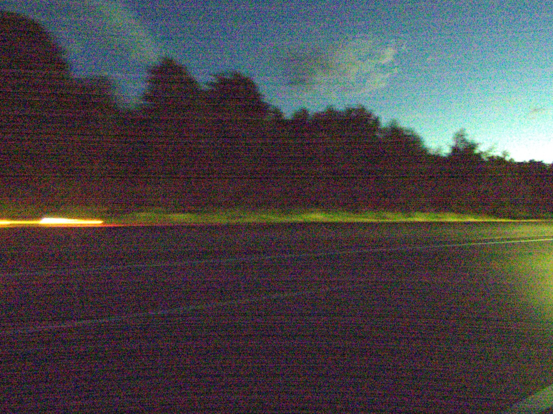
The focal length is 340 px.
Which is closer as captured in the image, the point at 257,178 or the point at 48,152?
the point at 48,152

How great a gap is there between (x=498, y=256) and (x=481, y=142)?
5303 centimetres

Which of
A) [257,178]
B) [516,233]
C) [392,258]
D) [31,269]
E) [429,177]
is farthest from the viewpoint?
[429,177]

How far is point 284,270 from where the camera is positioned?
7841mm

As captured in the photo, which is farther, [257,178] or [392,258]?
[257,178]

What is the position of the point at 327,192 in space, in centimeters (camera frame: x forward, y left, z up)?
(4358, -646, 179)

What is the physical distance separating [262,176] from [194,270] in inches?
1181

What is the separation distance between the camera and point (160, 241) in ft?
30.9

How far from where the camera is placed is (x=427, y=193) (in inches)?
2021

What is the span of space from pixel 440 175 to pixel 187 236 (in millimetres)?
48208

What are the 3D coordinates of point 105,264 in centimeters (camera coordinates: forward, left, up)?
(820, 416, -134)

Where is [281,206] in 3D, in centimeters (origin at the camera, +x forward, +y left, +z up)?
(3818, -54, 6)

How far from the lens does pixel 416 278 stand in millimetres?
7386

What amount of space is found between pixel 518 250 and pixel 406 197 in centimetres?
3786

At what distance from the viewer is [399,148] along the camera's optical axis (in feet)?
161

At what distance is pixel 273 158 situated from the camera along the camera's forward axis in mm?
37518

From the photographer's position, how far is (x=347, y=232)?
13113 mm

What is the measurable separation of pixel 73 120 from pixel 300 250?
99.2ft

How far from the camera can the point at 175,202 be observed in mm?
33069

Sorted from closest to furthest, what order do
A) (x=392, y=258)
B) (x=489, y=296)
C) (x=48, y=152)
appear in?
(x=489, y=296) < (x=392, y=258) < (x=48, y=152)

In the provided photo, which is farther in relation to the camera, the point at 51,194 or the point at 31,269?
the point at 51,194

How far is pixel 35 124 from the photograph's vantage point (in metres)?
25.2

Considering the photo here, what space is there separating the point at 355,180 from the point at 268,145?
56.9 feet
